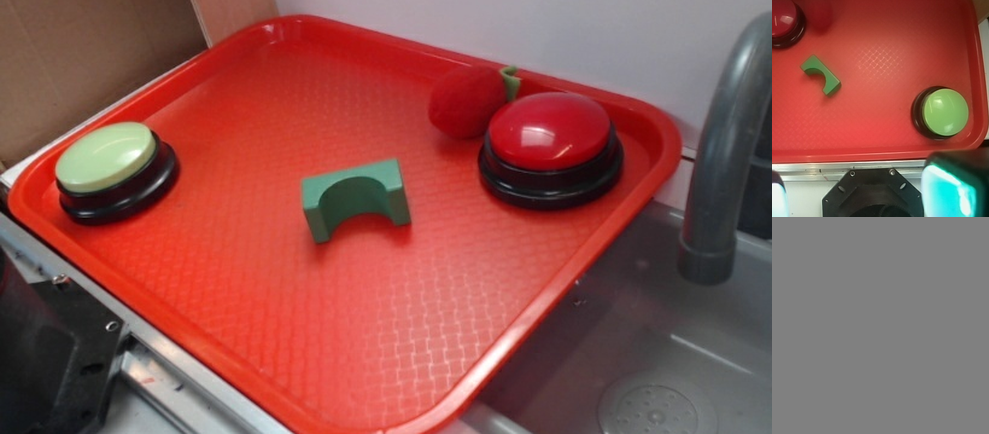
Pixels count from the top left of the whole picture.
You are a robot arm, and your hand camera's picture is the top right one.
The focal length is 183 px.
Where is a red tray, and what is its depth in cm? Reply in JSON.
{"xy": [870, 141], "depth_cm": 29.6}
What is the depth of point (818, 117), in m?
0.298
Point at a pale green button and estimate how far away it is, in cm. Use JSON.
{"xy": [943, 112], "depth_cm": 26.2}
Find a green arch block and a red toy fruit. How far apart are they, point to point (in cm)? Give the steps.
Green arch block: pixel (822, 72), depth ≈ 27.8 cm
Red toy fruit: pixel (819, 10), depth ≈ 27.9 cm
Difference in the image plane ≈ 10.0 cm
Depth difference = 27.9 - 27.8 = 0.1 cm
Total distance = √(difference in the image plane² + depth difference²) = √(10.0² + 0.1²) = 10.0 cm
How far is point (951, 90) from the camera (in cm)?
26.9
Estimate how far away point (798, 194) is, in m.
0.289
